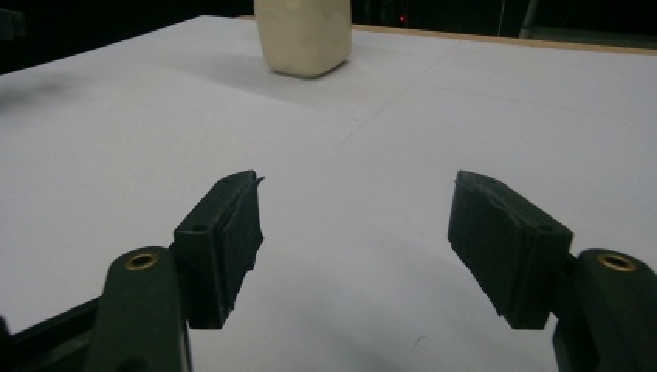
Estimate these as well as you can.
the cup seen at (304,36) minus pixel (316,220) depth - 130 mm
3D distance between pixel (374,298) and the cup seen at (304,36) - 260 mm
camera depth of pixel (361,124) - 266 mm
